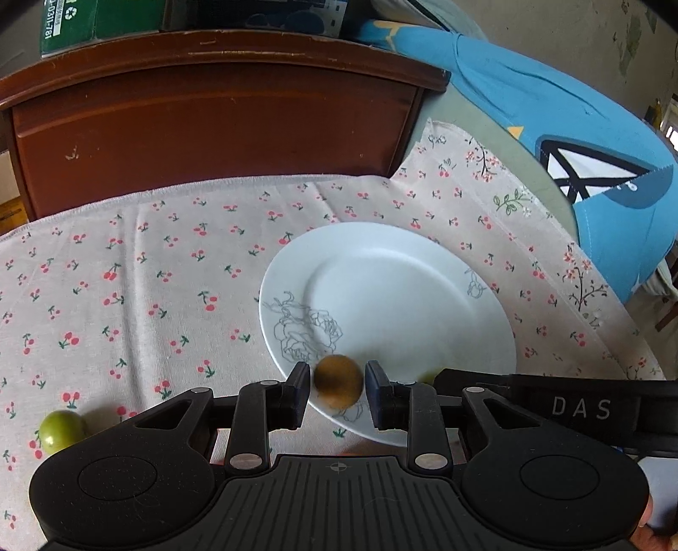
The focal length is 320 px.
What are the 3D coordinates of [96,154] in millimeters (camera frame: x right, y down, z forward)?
(-221, -125, 202)

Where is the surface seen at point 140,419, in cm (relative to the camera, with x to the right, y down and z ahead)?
(-5.5, 3.5, 7.0)

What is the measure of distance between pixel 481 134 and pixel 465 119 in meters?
0.029

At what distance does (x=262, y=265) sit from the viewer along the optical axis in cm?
24.7

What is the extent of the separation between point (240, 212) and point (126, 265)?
0.118m

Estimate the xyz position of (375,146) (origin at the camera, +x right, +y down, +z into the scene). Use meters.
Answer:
(0.043, -0.178, 0.356)

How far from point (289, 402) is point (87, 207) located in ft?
0.945

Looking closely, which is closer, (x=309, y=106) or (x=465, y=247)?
(x=309, y=106)

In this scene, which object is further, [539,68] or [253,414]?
[539,68]

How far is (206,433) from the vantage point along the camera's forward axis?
0.078 meters

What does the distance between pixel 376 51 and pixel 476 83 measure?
0.383ft

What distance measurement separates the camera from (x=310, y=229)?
0.961 feet

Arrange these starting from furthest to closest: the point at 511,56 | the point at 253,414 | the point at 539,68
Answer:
1. the point at 511,56
2. the point at 539,68
3. the point at 253,414

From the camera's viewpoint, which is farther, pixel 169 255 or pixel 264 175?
pixel 264 175

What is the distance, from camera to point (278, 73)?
0.234m

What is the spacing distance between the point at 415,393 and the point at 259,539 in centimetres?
6.8

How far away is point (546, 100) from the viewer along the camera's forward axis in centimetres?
21.1

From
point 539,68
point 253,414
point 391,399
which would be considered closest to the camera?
point 253,414

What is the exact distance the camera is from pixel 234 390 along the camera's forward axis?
0.174m

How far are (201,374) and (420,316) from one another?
167mm

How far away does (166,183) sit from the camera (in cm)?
26.8

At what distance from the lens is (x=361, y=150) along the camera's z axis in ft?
1.156

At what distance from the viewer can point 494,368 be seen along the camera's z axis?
0.216 meters
